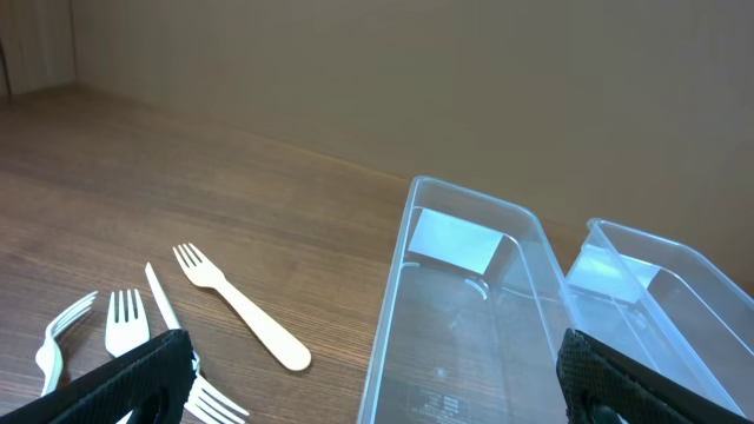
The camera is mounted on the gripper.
Projected onto the approach axis, the distance from the fingertips to the cream fork at pixel (203, 272) comes to 8.0 inches.
The cream fork at pixel (203, 272) lies to the gripper's left.
Distance from the claw tips to the container at pixel (698, 325) is estimated at 17.7 inches.
